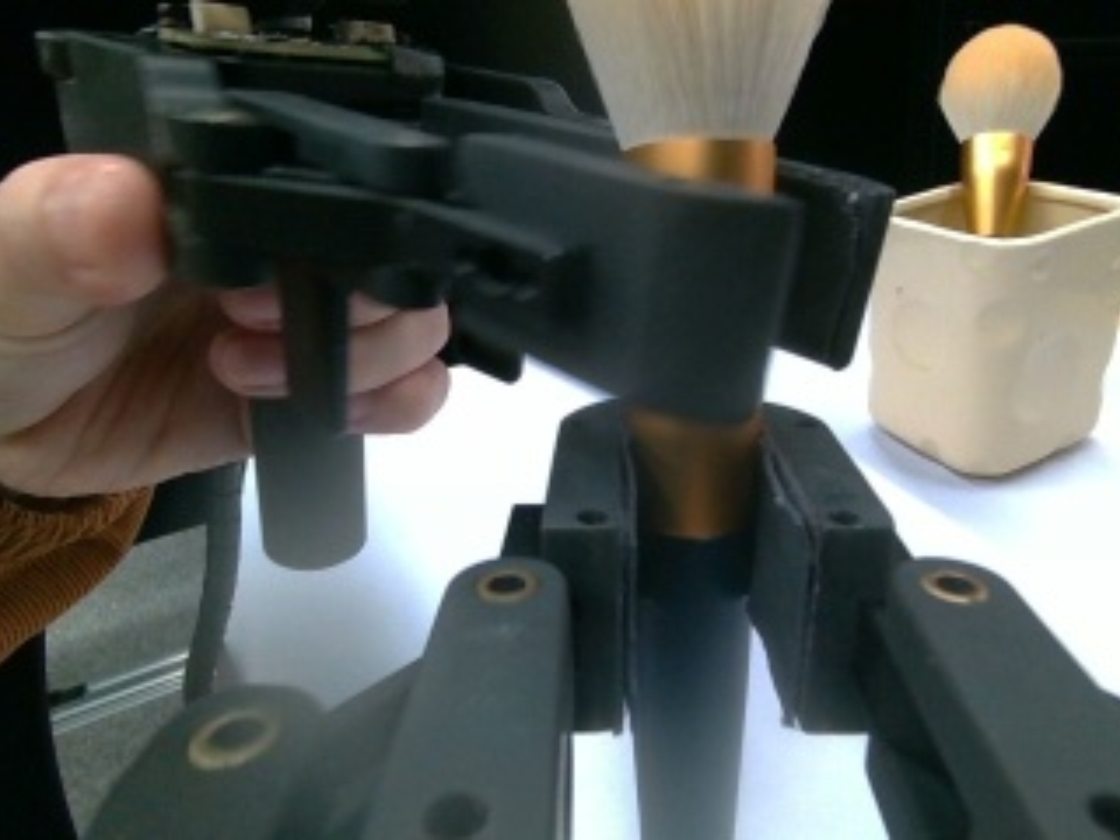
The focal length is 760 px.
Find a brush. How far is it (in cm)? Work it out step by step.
Location: (1002, 78)
Edge pixels: (947, 113), (1033, 140)
Apparent span = √((1033 - 947)² + (140 - 113)²) = 90 px
Physical span ≈ 3.9 cm
Depth = focal length · physical span / apparent span = 760 · 3.9 / 90 = 32.9 cm
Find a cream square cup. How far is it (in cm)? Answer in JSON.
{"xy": [995, 309], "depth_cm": 29.0}
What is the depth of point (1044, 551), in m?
0.289
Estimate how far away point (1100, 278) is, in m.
0.296
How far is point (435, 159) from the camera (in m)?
0.091
